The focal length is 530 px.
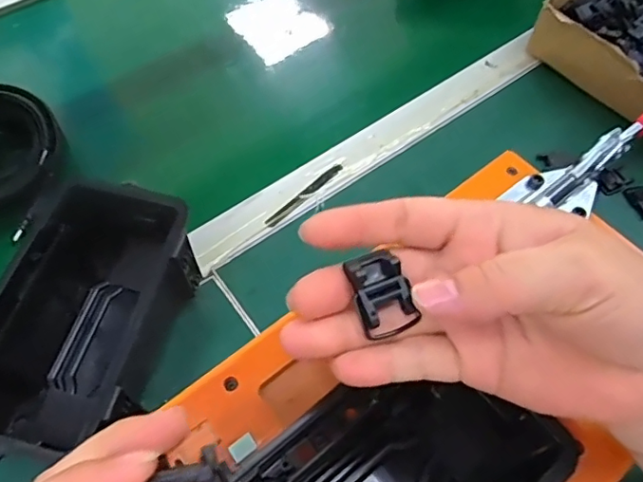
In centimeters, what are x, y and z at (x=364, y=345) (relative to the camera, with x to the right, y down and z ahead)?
(1.6, 3.9, 20.7)

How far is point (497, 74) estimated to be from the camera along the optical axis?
542 mm

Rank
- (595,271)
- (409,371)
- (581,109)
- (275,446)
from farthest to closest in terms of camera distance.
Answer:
(581,109), (275,446), (409,371), (595,271)

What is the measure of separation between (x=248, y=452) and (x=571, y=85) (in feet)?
1.571

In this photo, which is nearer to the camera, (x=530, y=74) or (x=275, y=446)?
(x=275, y=446)

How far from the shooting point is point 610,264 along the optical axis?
0.616 ft

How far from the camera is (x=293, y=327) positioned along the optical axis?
201 mm

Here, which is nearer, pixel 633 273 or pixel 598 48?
pixel 633 273

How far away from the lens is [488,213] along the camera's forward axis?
21.6cm

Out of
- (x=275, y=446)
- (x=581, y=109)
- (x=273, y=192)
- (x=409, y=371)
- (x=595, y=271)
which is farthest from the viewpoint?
(x=581, y=109)

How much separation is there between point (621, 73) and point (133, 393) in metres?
0.487

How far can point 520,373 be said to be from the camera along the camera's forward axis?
211 mm

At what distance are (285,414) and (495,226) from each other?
0.471 feet

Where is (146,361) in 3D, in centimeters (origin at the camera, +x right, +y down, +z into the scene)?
(-12.3, 8.4, 37.7)

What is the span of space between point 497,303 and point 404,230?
4.8 centimetres

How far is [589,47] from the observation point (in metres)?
0.489

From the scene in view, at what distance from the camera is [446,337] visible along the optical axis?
8.50 inches

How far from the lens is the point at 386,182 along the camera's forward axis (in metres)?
0.480

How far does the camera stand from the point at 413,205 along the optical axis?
0.733 ft

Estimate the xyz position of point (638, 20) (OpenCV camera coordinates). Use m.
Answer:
(0.292, -0.205, 0.488)

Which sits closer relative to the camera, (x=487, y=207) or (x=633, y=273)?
(x=633, y=273)

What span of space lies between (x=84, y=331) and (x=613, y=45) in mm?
503

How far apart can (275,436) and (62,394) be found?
7.29 inches
